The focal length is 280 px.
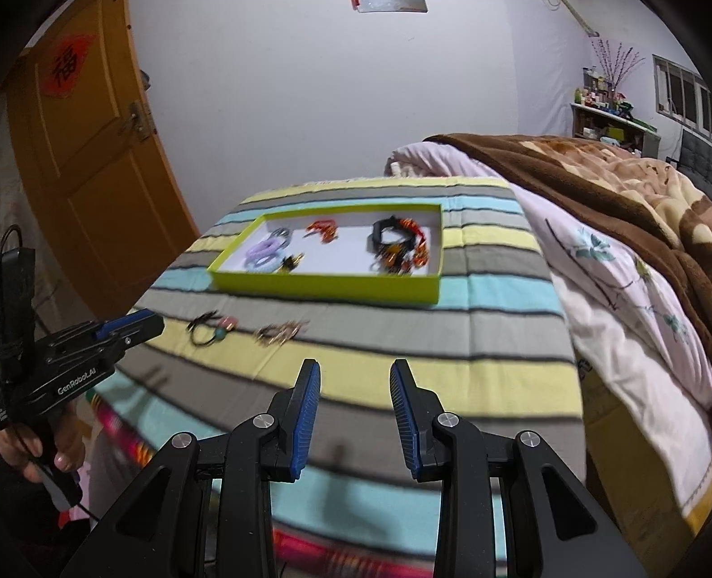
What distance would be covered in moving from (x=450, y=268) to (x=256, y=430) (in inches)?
10.30

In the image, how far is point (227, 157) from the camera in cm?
119.8

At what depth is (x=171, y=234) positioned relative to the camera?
102.2cm

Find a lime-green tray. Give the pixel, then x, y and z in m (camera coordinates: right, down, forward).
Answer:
(324,285), at (-0.032, -0.004, 0.273)

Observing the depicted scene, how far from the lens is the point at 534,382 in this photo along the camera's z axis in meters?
0.169

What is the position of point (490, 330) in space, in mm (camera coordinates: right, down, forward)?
(115, 35, 215)

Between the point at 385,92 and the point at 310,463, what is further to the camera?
the point at 385,92

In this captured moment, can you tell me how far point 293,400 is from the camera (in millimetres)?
89

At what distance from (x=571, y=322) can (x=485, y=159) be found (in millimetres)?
463

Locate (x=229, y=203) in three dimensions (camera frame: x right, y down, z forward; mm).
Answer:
(-689, -470, 1350)

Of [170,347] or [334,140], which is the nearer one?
[170,347]

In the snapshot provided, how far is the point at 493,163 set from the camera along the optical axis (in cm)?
58.9

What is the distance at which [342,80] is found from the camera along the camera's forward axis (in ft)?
3.579

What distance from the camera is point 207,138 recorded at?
110.4 centimetres

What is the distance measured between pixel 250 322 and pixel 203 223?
1394 mm

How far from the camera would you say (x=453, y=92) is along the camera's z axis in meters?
1.217

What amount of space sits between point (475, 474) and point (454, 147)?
2.595 feet

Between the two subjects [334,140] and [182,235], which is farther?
[334,140]

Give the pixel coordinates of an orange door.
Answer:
[85, 154]
